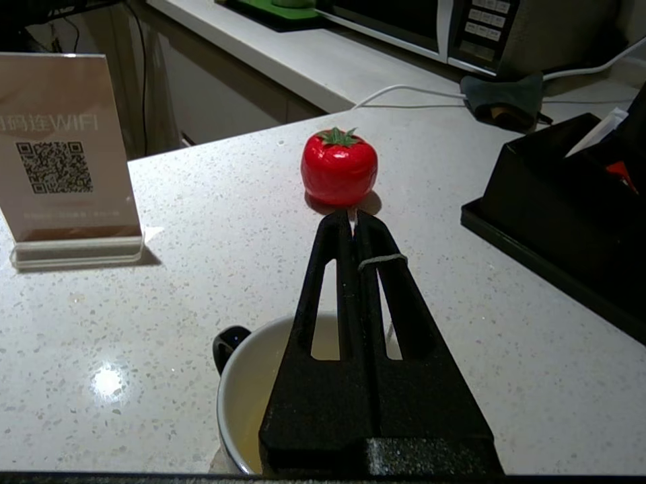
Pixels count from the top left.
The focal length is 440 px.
Pixel x=230, y=49 vs pixel x=443, y=281, which is nearer the lens?
Pixel x=443, y=281
Determine whether pixel x=60, y=443 is located at a distance greater than 52 centimetres from the camera. True or false?
False
Check whether pixel x=476, y=270 lies at a greater depth than pixel x=84, y=343. True or false?
True
